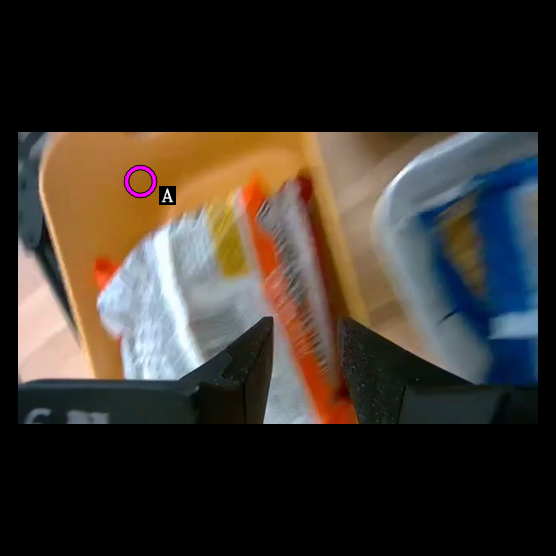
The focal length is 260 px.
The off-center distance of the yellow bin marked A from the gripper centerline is 11.0 centimetres to the left.
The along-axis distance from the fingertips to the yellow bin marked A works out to 10.0 centimetres.
